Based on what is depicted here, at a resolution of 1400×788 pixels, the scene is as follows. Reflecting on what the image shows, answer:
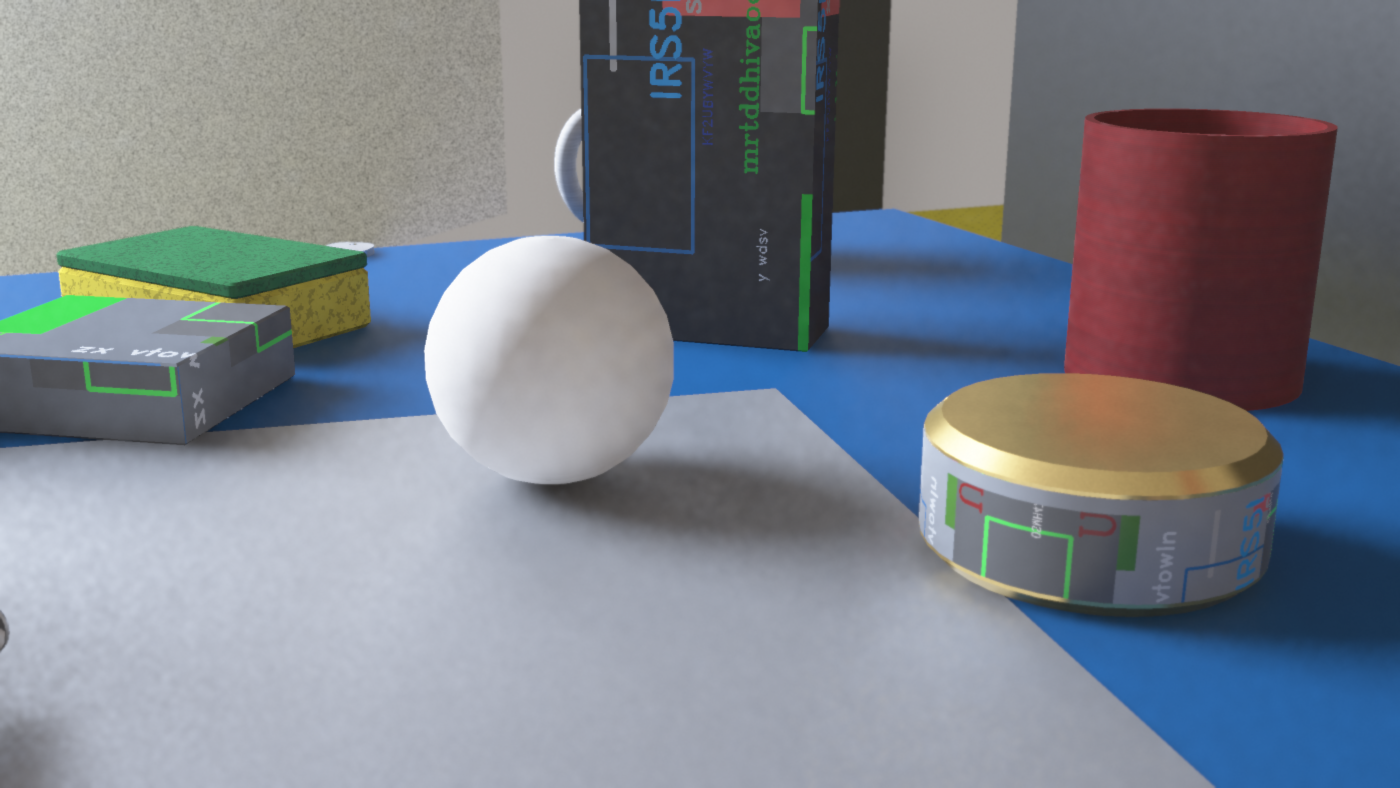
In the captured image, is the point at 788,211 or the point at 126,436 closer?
the point at 126,436

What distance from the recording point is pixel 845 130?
2118mm

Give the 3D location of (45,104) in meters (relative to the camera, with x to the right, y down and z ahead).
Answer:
(-1.633, -0.722, 3.585)

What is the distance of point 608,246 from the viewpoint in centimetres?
55.0

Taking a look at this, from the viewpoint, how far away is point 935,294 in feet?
2.071

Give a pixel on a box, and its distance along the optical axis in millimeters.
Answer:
(138, 366), 429 millimeters

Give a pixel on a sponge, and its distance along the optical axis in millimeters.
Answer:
[229, 275], 524 millimeters

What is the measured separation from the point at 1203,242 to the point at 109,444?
34.6 cm

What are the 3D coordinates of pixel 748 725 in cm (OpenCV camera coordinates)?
(0.9, 6.5, 28.0)

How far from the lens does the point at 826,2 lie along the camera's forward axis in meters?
0.515

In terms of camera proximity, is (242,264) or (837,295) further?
(837,295)

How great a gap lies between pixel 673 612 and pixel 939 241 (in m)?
0.456

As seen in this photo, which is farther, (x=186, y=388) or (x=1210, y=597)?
(x=186, y=388)

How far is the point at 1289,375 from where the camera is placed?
0.479 meters

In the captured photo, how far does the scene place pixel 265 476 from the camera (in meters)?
0.410

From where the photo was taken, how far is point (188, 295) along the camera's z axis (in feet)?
1.726

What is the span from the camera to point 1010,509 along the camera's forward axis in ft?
1.068

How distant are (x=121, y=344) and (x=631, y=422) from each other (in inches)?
6.95

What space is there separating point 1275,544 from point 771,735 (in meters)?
0.164
